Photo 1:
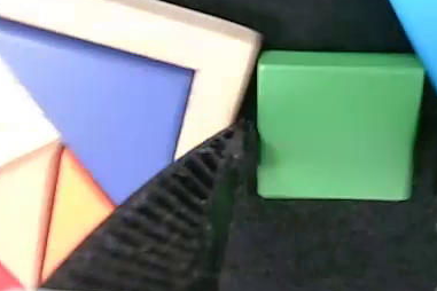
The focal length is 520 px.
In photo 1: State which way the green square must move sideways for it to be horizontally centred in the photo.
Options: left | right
left
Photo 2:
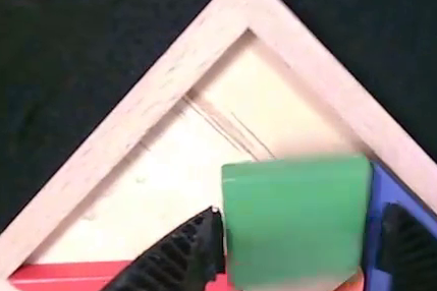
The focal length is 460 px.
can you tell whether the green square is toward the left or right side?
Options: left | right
right
